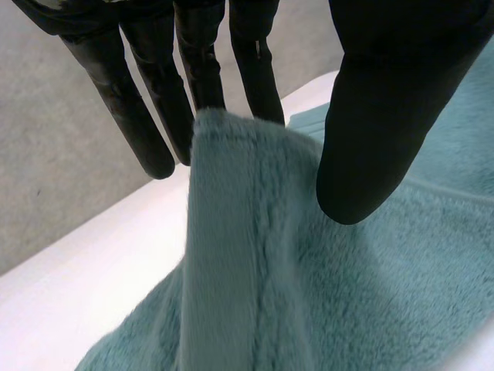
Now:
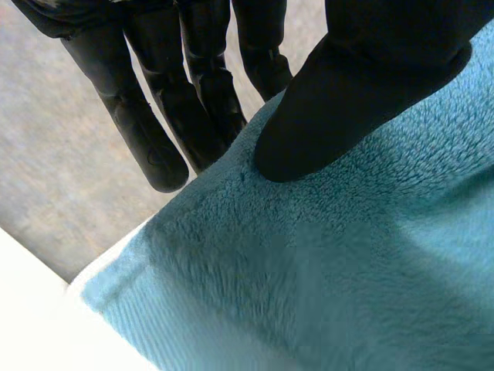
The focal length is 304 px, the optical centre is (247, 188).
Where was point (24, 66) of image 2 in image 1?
out of view
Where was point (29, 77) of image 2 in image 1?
out of view
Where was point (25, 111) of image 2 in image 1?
out of view
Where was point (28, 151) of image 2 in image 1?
out of view
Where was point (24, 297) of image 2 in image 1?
out of view
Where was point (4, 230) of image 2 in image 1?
out of view
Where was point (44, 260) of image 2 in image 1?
out of view
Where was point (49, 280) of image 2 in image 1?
out of view
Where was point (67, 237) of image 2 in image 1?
out of view
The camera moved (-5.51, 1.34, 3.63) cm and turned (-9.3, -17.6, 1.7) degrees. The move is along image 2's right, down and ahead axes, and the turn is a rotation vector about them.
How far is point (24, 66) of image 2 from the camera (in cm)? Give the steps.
Same point in image 1: out of view, so can't triangulate
Estimated depth ≈ 53.5 cm
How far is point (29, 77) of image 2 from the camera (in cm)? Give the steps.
Same point in image 1: out of view, so can't triangulate
Estimated depth ≈ 54.1 cm
